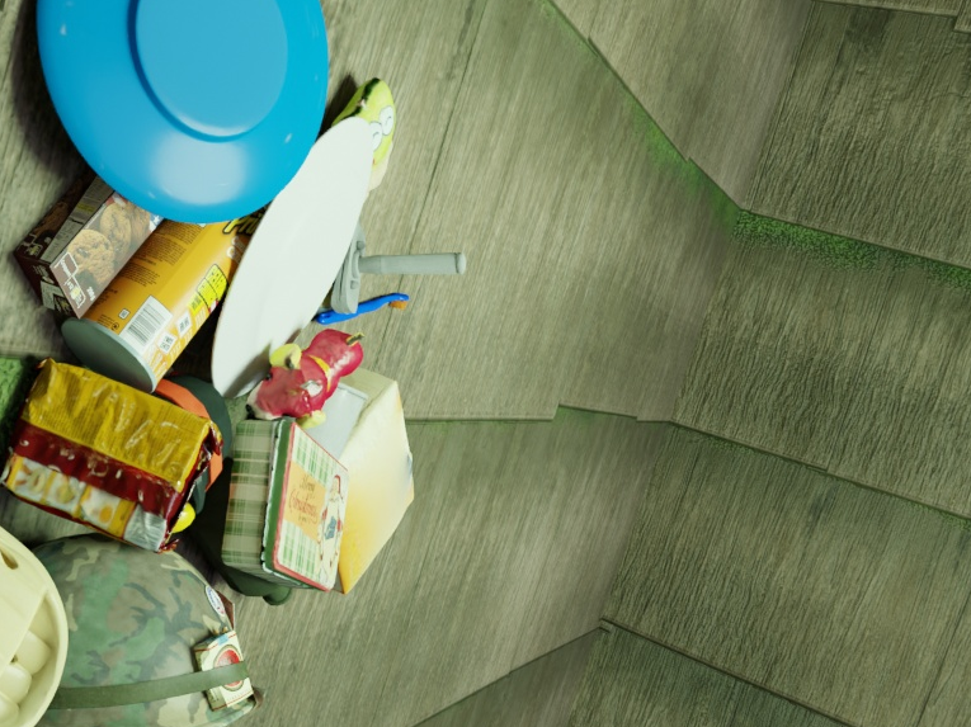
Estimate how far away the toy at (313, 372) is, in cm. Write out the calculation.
Opposite edges: (334, 329), (271, 419)
Physical span ≈ 8.9 cm
Apparent span = sqrt((334 - 271)^2 + (419 - 329)^2) = 110 px
Focal length ≈ 1160 px
Depth = focal length * physical span / apparent span = 1160 * 8.9 / 110 = 93.9 cm
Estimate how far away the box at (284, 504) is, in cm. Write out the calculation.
Opposite edges: (284, 417), (284, 585)
Physical span ≈ 13.7 cm
Apparent span = 585 - 417 = 168 px
Depth = focal length * physical span / apparent span = 1160 * 13.7 / 168 = 94.6 cm
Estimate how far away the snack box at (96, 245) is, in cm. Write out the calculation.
Opposite edges: (130, 202), (42, 304)
Physical span ≈ 8.9 cm
Apparent span = sqrt((130 - 42)^2 + (304 - 202)^2) = 135 px
Depth = focal length * physical span / apparent span = 1160 * 8.9 / 135 = 76.5 cm
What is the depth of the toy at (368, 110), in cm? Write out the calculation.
Opposite edges: (373, 78), (373, 190)
Physical span ≈ 9.9 cm
Apparent span = 190 - 78 = 112 px
Depth = focal length * physical span / apparent span = 1160 * 9.9 / 112 = 102.5 cm
